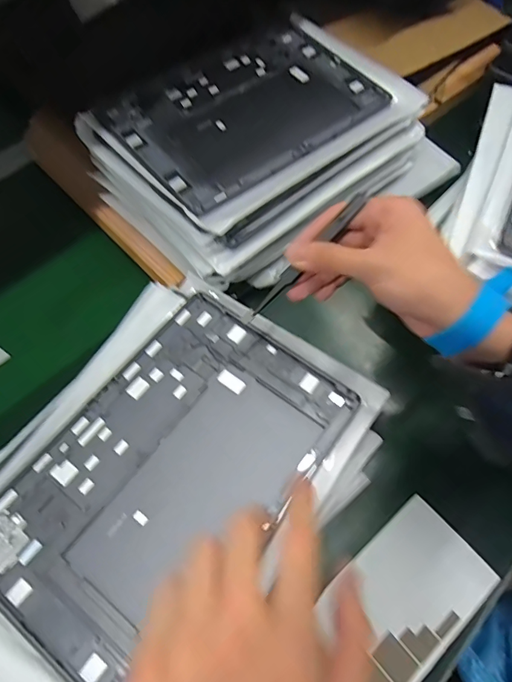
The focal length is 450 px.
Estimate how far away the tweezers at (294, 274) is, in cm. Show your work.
Edge pixels: (367, 196), (250, 320)
Real size across the view ~ 12.0 cm
Apparent size = sqrt((367 - 250)**2 + (320 - 196)**2) = 170 px
Distance = focal length * real size / apparent size = 450 * 12.0 / 170 = 31.8 cm
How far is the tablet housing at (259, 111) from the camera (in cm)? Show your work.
Edge pixels: (92, 114), (389, 96)
Real size across the view ~ 29.7 cm
Apparent size = sqrt((389 - 92)**2 + (114 - 96)**2) = 298 px
Distance = focal length * real size / apparent size = 450 * 29.7 / 298 = 44.8 cm
